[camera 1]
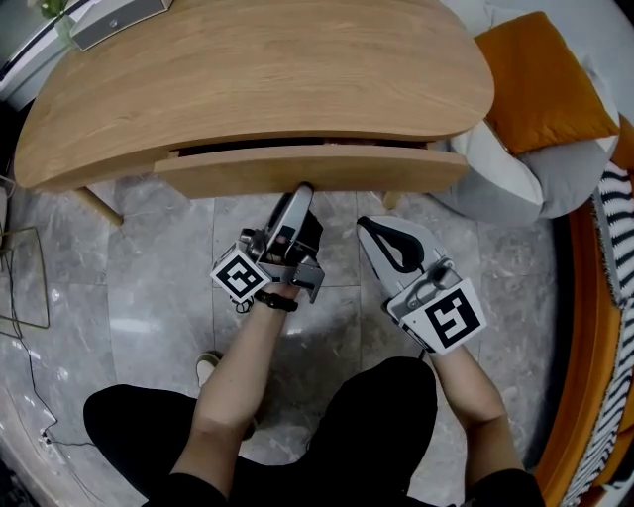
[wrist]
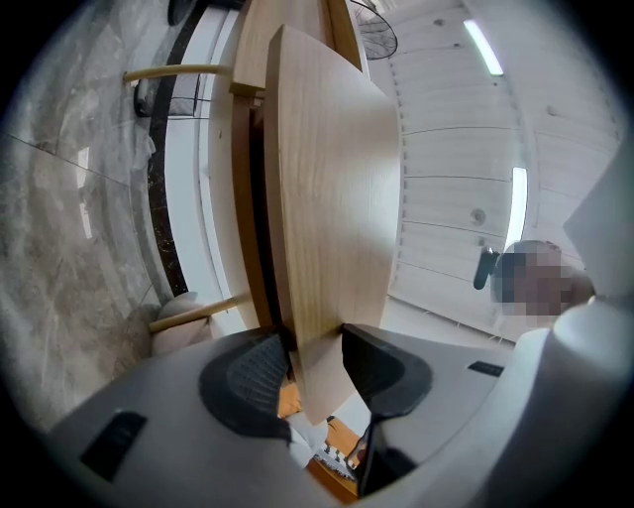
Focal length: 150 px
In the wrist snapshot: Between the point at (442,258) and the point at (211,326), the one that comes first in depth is the point at (211,326).
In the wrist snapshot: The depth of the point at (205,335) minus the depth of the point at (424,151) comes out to -1.35 meters.
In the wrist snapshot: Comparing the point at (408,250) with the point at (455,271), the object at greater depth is the point at (408,250).
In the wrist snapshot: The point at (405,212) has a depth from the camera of 2.22 meters.
